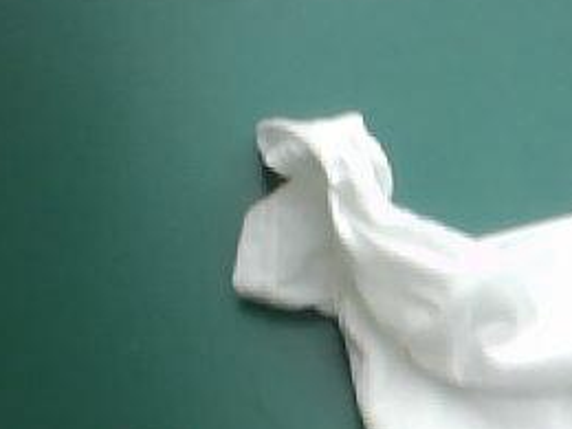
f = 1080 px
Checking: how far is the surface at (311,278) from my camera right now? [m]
Estimated at 0.467 m.
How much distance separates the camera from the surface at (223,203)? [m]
The camera is 0.504 m from the surface at (223,203).
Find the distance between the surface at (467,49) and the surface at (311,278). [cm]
About 15.9 cm, straight-line.
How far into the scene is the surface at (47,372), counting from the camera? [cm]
It's 46.4 cm away.
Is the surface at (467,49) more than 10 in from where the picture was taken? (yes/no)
yes
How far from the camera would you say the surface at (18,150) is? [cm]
52.8 cm, roughly.
